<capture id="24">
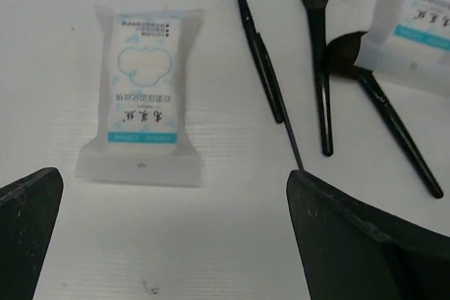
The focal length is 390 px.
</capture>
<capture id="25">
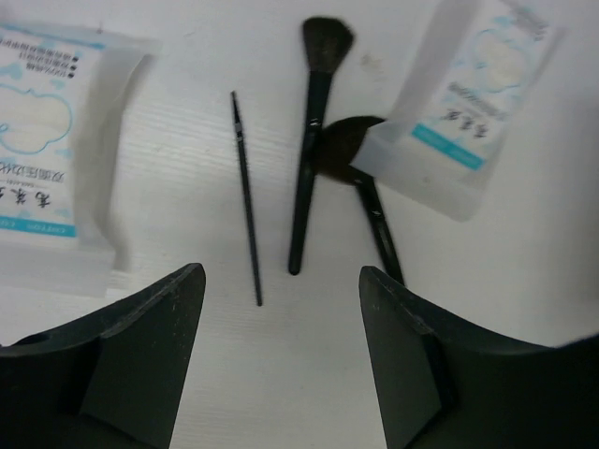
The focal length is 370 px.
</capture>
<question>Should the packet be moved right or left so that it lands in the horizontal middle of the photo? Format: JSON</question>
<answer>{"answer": "right"}</answer>
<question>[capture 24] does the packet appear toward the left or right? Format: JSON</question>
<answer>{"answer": "left"}</answer>
